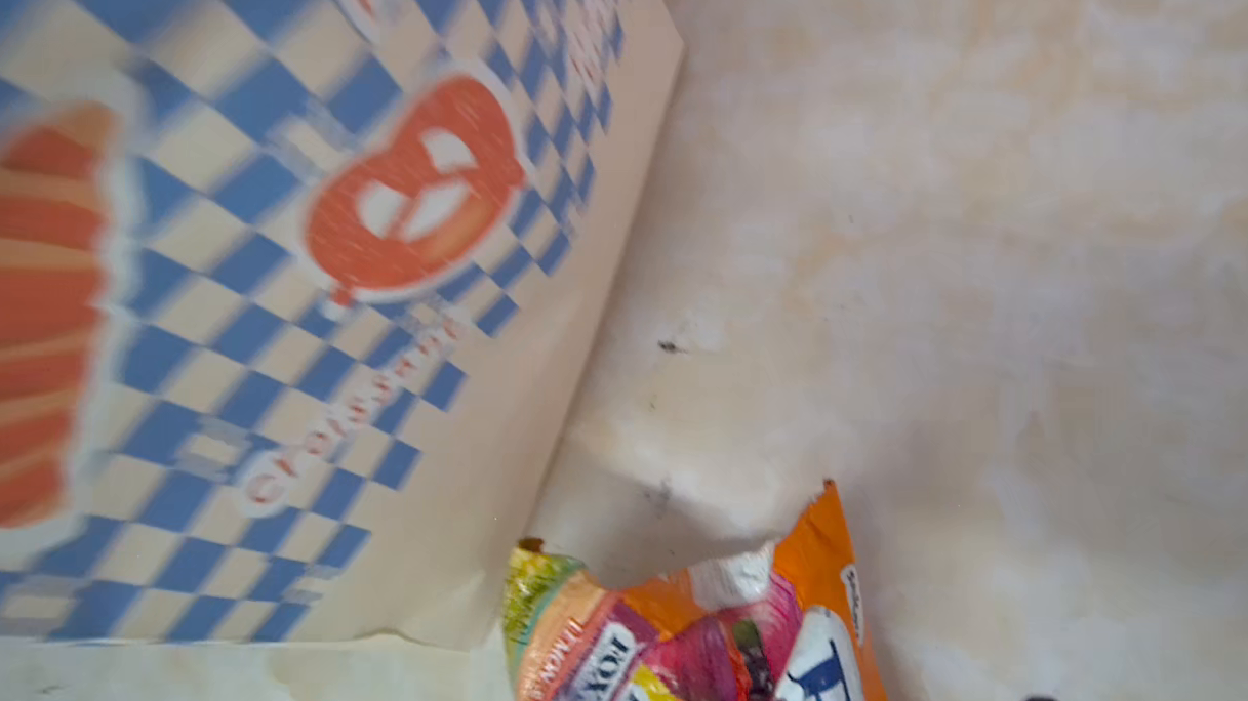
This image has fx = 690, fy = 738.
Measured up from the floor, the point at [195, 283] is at 17.8 centimeters.
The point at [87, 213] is 19.9 centimeters above the floor.
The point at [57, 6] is 21.7 centimeters above the floor.
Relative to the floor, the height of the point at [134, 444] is 16.7 centimeters.
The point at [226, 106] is 19.3 centimeters above the floor.
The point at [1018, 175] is 0.0 centimeters above the floor.
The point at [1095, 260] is 0.0 centimeters above the floor.
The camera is 26.1 centimeters above the floor.
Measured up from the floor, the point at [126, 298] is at 18.6 centimeters.
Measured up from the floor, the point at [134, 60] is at 20.7 centimeters.
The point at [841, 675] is 5.6 centimeters above the floor.
